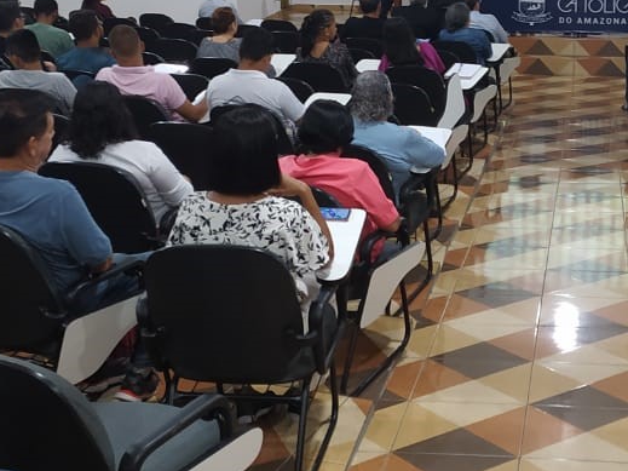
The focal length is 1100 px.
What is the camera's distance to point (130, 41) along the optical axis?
18.0 feet

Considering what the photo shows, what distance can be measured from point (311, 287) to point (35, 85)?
2.58m

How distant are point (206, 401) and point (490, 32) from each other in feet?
21.7

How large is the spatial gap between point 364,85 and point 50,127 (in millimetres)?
1432

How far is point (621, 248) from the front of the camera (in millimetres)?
5487

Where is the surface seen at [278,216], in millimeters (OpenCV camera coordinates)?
(-93, -54, 3113)

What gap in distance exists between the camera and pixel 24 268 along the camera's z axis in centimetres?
324

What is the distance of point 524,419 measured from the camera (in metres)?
3.67

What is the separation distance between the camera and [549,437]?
3529 mm

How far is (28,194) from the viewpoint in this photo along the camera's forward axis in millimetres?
3324

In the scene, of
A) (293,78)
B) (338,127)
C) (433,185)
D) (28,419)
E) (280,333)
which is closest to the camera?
(28,419)

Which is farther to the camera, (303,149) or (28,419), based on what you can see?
(303,149)

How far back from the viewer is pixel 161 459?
253 cm

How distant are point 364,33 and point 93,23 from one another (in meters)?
2.33

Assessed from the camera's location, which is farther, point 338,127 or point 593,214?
point 593,214

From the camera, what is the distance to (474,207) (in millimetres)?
6331

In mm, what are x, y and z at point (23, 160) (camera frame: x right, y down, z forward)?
(-833, -219, 3392)

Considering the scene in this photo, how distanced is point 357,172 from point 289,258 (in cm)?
80

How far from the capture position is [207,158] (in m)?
3.25

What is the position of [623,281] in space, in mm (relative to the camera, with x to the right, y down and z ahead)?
(1440, 216, 5001)

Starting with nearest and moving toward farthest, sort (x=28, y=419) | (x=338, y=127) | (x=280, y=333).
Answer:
1. (x=28, y=419)
2. (x=280, y=333)
3. (x=338, y=127)

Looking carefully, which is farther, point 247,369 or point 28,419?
point 247,369

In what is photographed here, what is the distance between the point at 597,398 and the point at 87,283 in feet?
5.76
